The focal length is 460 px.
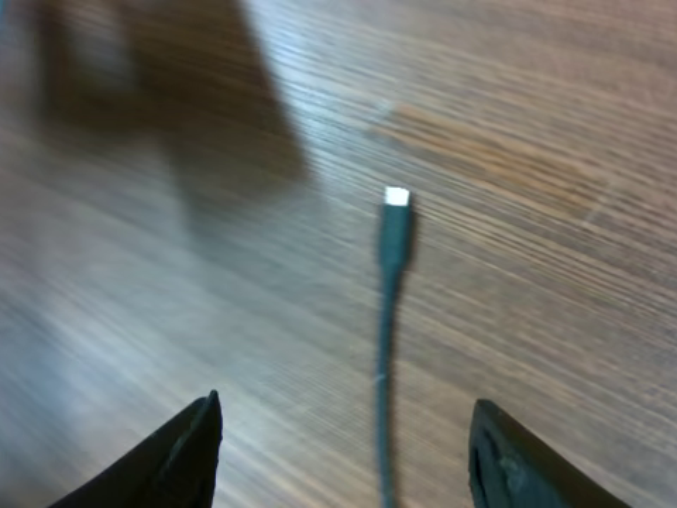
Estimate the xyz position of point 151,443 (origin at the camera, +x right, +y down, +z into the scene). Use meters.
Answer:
(-0.029, 0.029, 0.071)

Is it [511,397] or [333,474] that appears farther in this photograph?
[333,474]

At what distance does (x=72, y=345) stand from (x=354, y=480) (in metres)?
0.158

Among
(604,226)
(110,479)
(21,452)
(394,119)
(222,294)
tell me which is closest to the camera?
(110,479)

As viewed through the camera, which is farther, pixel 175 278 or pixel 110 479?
pixel 175 278

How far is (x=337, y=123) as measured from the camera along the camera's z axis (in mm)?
190

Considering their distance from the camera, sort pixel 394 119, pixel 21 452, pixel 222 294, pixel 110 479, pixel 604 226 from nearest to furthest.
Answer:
pixel 110 479, pixel 604 226, pixel 394 119, pixel 222 294, pixel 21 452

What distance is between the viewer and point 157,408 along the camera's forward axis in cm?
21.6

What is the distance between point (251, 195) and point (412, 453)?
12.6cm

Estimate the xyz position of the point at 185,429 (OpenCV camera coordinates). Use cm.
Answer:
(-2.5, 2.9, 7.6)

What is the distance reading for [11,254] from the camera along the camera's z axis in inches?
9.88

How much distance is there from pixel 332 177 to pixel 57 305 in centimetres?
16.3

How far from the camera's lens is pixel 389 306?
0.592 feet

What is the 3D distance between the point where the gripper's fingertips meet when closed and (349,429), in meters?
0.097

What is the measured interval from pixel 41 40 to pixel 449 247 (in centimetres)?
24.6

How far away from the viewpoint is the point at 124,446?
0.727 feet

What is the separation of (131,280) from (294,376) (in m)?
0.095

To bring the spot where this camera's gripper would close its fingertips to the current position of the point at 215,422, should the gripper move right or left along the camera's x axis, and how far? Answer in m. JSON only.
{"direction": "left", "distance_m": 0.026}

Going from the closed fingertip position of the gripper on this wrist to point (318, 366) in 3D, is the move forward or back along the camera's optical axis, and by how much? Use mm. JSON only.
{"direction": "forward", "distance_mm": 95}

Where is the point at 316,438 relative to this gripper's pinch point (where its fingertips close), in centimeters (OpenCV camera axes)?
(-1.0, 4.1, 9.4)

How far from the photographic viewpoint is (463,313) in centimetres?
17.1

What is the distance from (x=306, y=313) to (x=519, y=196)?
0.095m

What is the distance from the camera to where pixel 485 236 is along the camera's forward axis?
16.9cm

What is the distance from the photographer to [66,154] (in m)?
0.240

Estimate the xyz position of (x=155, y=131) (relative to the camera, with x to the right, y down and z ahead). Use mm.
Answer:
(-88, -59, 221)

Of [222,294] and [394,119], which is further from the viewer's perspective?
[222,294]

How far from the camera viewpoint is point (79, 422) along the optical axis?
0.232m
